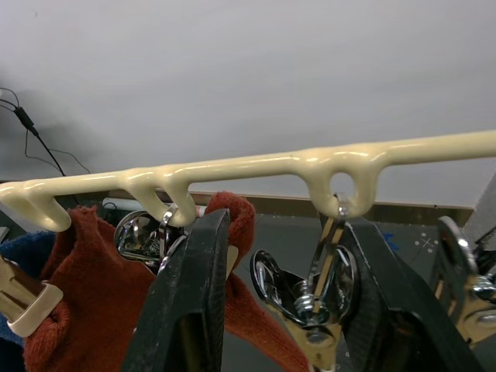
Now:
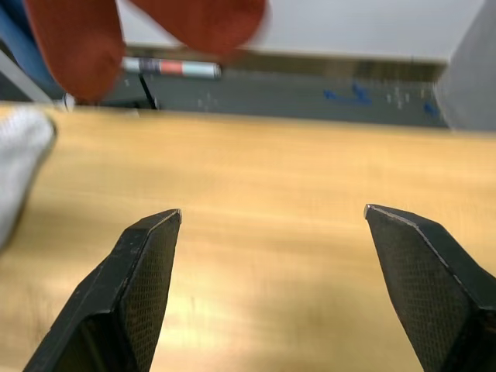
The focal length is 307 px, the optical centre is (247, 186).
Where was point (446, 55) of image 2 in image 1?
[471, 204]
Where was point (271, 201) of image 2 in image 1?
out of view
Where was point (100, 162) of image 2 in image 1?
out of view
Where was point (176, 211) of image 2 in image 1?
on the gripper
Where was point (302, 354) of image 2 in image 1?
out of view
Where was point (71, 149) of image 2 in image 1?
out of view
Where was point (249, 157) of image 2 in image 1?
out of view
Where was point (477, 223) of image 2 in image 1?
out of view
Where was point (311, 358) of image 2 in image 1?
out of view
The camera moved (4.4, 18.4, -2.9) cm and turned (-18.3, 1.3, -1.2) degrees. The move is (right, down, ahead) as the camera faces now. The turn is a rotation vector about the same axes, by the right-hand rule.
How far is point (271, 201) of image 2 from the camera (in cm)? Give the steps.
Same point in image 1: out of view, so can't triangulate
Depth by eye: about 26.4 cm
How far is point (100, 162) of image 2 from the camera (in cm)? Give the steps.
Same point in image 1: out of view, so can't triangulate
Depth by eye: about 30.3 cm
